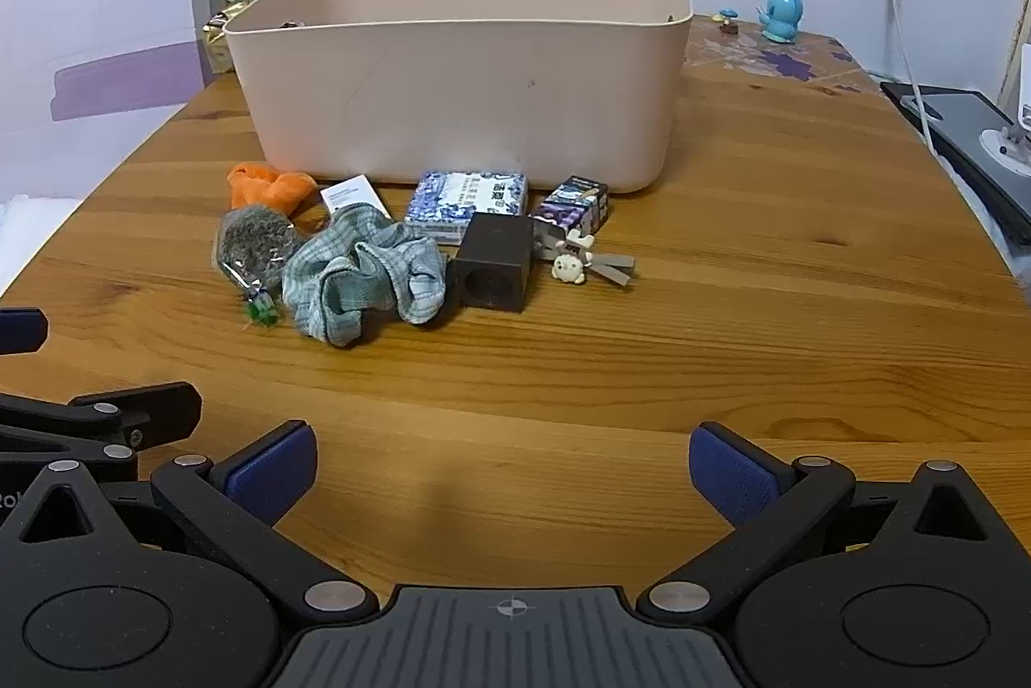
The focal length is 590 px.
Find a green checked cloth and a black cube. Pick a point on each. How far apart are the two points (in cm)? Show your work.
Green checked cloth: pixel (365, 263), depth ≈ 26.7 cm
Black cube: pixel (495, 252), depth ≈ 28.1 cm
Offset in the image plane ≈ 6.1 cm
Depth offset = 28.1 - 26.7 = 1.4 cm
Straight-line distance = √(offset in the image plane² + depth offset²) = √(6.1² + 1.4²) = 6.3 cm
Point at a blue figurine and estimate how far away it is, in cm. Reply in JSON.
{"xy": [786, 8], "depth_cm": 57.5}
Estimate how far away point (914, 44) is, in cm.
62.8
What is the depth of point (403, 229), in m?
0.308
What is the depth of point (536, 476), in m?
0.229
